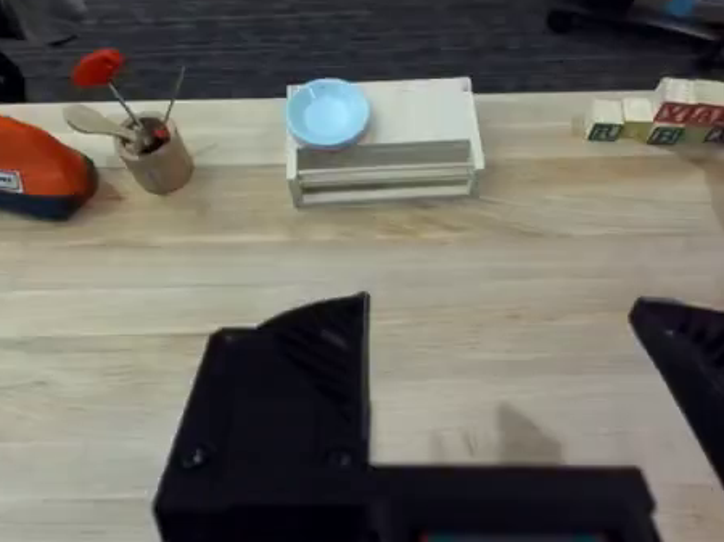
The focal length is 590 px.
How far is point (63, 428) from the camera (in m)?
0.499
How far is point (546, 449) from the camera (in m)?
0.486
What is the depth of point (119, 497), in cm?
47.4
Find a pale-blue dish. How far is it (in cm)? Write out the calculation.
Position in the image: (330, 111)
Endpoints: (287, 114), (370, 114)
Size in the image = 370 - 287 = 83 px
Physical size ≈ 7.9 cm
Depth = focal length × physical size / size in the image = 590 × 7.9 / 83 = 56.2 cm
